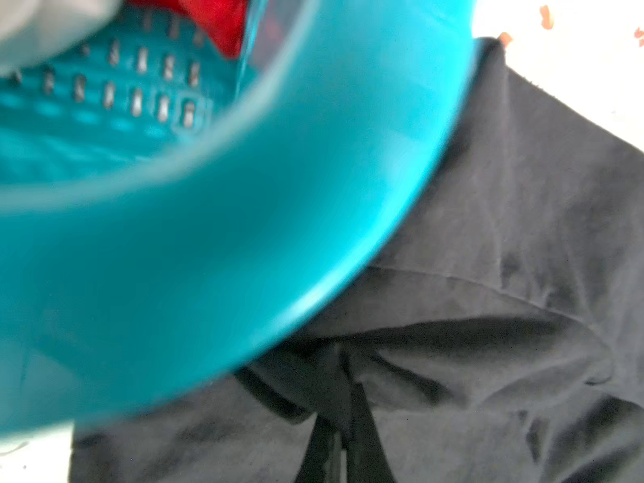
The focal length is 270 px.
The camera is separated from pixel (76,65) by 102mm.
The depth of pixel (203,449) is 114mm.
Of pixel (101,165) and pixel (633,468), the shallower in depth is pixel (101,165).
